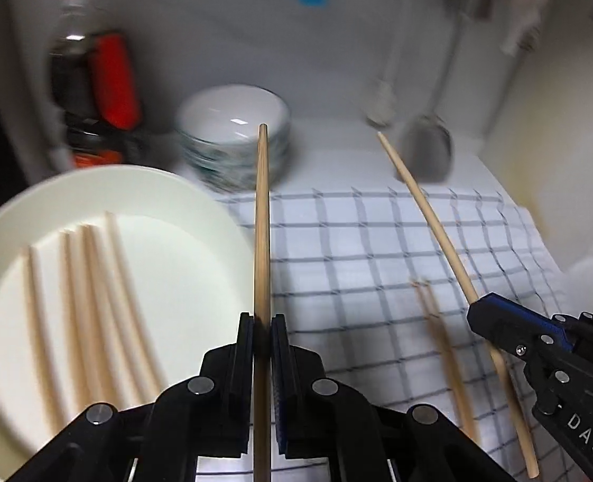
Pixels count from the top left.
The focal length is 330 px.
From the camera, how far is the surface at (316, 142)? Roughly 46.3 centimeters from the viewpoint.
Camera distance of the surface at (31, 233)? It's about 25.6 centimeters away.
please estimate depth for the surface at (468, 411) Roughly 24.9 centimeters.
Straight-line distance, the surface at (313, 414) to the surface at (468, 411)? Roughly 26.5 centimeters in a straight line.
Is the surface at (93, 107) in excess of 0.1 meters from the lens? yes
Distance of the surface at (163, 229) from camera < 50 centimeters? yes
